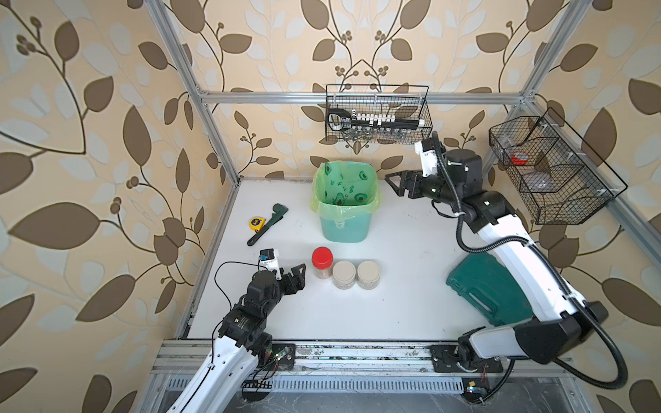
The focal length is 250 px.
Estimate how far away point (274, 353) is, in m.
0.751
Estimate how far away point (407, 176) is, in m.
0.610
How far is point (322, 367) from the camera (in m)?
0.738
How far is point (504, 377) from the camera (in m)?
0.700
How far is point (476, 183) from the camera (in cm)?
52.1
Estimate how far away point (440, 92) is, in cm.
92.5
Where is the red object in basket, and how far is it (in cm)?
(516, 161), 82.4 cm
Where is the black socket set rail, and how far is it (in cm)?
(337, 119), 86.3 cm
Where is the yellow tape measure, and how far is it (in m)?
(256, 223), 1.041 m
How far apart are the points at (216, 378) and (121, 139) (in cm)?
60.9
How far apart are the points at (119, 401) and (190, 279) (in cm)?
35.7
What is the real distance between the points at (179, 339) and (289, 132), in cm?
84.4
